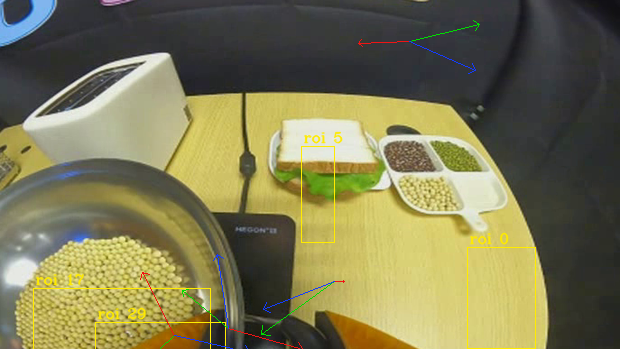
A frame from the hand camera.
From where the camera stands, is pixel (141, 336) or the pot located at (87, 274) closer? pixel (141, 336)
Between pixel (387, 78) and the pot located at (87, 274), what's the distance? 26.6 inches
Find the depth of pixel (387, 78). 23.3 inches
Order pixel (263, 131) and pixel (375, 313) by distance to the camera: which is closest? pixel (375, 313)
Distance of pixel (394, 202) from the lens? 10.9 inches
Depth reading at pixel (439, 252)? 9.4 inches
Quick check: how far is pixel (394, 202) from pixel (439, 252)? 3.0 inches
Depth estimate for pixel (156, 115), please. 10.3 inches
